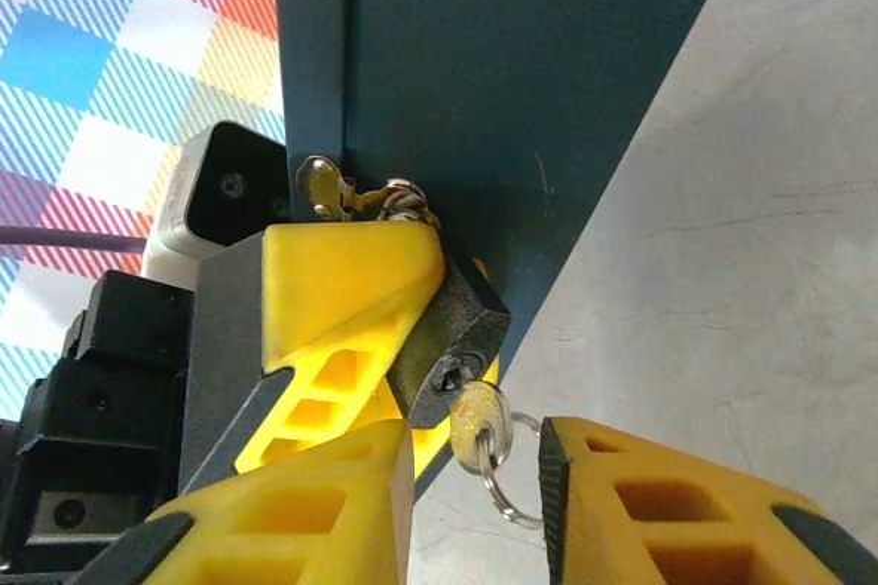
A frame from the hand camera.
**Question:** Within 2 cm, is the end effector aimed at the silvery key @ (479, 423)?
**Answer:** Yes

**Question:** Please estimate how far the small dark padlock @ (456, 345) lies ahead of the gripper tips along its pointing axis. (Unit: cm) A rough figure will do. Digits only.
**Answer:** 2

